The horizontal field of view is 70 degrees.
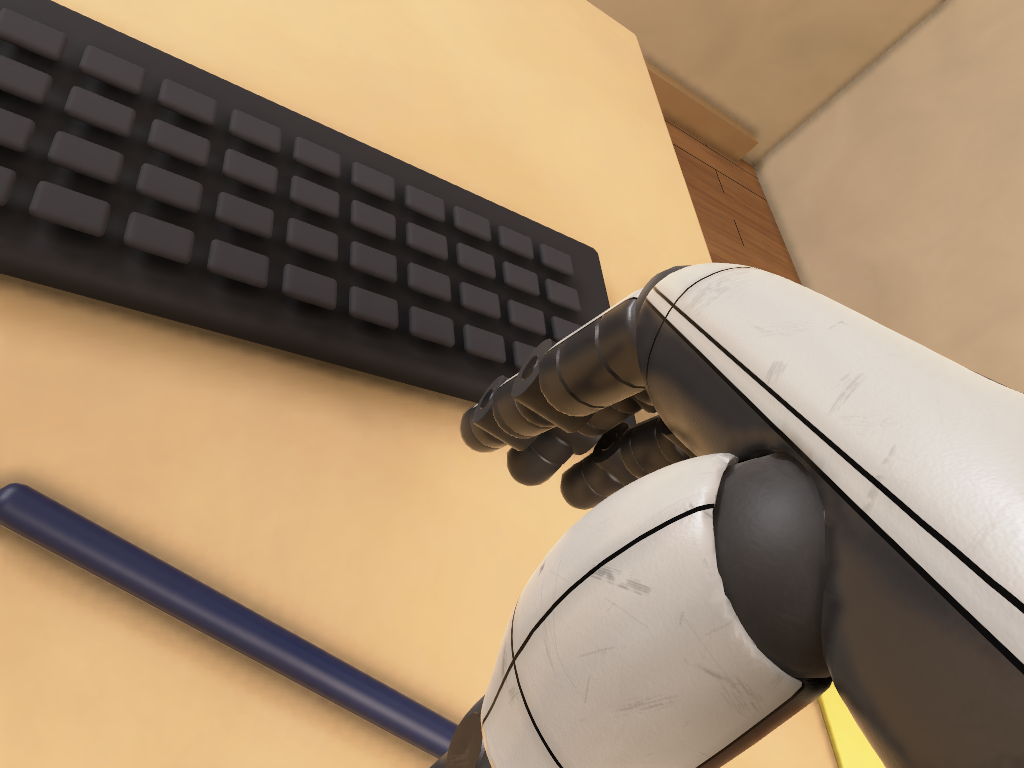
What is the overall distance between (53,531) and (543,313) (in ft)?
0.95

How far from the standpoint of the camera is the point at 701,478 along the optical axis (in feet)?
0.35

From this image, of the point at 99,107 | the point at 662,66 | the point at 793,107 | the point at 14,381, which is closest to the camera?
the point at 14,381

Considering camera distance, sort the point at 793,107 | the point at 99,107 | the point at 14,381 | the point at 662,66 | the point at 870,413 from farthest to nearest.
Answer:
the point at 793,107
the point at 662,66
the point at 99,107
the point at 14,381
the point at 870,413

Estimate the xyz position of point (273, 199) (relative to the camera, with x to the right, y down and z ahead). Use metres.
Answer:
(-0.120, -0.093, 0.366)

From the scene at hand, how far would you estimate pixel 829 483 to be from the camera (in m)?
0.09

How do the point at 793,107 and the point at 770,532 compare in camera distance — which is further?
the point at 793,107

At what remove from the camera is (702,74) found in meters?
2.82

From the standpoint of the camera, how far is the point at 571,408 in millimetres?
216

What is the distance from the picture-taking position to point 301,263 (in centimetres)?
35.6

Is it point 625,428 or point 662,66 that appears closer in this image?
point 625,428

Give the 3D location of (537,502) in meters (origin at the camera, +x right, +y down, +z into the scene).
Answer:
(0.014, 0.064, 0.395)

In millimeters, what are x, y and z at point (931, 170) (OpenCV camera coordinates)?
(1471, -748, 2550)

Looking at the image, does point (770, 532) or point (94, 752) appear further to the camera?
point (94, 752)

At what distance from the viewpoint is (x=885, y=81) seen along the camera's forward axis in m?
2.79

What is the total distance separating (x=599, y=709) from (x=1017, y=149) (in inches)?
112.43

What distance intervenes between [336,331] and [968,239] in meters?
2.62

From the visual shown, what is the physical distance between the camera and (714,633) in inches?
3.82

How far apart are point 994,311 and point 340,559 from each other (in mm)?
2530

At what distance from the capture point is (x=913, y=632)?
78 millimetres

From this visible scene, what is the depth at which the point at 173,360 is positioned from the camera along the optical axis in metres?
0.31

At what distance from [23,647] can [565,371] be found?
19.3 cm

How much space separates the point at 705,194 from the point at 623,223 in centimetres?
230.1
